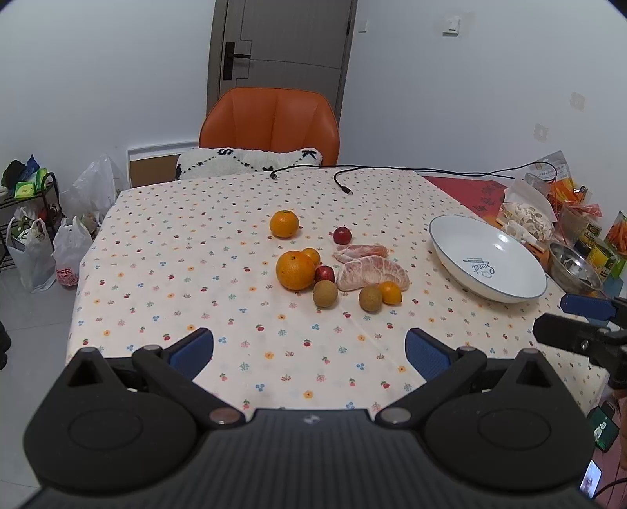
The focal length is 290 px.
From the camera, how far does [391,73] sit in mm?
1301

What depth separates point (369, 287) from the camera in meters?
0.30

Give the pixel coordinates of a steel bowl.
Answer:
[574,268]

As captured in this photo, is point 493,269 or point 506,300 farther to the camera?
point 493,269

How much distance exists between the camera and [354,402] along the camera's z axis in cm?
21.5

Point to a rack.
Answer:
[54,190]

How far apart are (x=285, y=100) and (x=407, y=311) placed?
2.989ft

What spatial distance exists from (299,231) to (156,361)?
0.34 meters

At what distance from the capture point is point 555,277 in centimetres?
39.0

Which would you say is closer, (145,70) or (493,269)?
(493,269)

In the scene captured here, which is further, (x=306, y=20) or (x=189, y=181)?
(x=306, y=20)

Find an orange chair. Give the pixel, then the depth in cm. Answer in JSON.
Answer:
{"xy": [270, 121], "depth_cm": 94.8}

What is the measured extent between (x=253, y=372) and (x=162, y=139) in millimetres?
1683

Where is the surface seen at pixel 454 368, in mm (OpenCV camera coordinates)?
(45, 33, 79)

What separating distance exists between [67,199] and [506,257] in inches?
72.08

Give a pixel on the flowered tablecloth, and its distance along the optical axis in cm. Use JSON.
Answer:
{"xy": [176, 255], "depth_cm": 33.6}

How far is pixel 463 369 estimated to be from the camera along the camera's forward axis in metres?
0.08

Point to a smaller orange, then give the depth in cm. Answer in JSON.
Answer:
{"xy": [284, 223], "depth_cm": 38.0}

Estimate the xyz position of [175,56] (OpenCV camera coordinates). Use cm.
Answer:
(-75.4, -113.5, 118.7)

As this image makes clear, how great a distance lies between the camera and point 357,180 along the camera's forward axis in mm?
622

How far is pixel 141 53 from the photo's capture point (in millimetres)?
1079

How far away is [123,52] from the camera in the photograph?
3.334ft

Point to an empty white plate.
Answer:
[510, 290]
